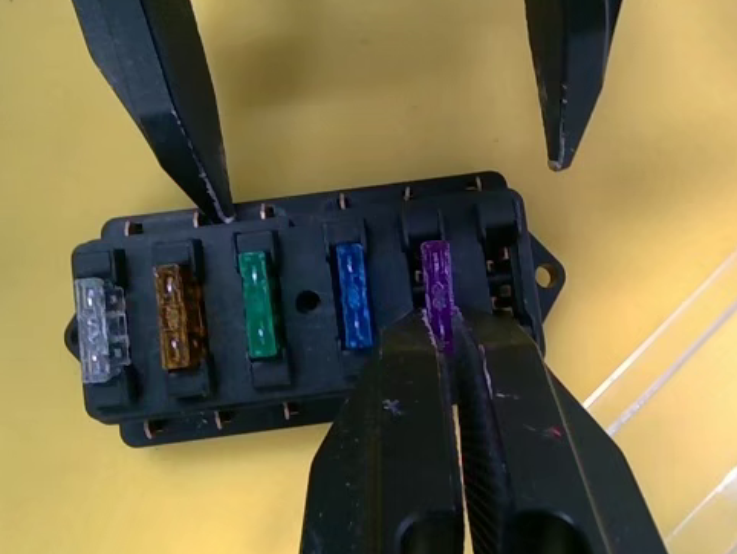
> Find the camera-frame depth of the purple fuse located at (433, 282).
10.9 cm.
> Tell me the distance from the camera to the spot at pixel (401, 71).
14.6 cm.
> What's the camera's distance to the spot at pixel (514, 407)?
6.8 cm.
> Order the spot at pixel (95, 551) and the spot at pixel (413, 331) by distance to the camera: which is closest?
The spot at pixel (413, 331).
